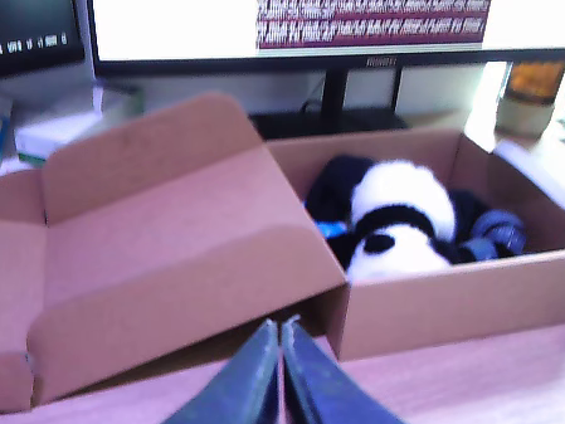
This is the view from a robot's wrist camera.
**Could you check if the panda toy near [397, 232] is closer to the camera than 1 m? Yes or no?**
yes

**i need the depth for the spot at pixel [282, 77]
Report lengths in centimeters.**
70.0 cm or so.

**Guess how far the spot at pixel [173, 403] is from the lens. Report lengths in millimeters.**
About 348 mm.

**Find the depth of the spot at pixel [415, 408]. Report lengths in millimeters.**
About 359 mm from the camera.

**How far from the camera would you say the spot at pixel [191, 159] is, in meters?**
Somewhere near 0.483 m.

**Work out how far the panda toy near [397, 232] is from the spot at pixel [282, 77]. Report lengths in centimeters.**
34.3 cm

